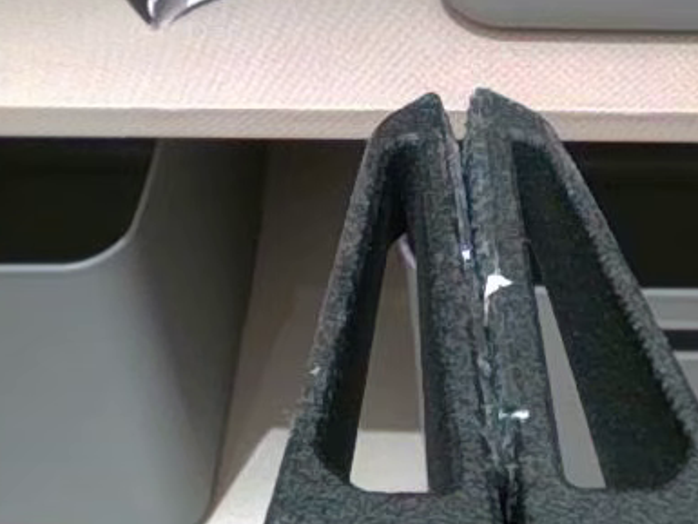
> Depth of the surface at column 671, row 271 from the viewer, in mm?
753
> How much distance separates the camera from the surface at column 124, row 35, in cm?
43.8
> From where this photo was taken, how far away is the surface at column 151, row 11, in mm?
433
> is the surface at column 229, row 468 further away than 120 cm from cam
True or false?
false
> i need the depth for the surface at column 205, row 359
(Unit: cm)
67.9
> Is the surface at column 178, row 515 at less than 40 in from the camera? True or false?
true
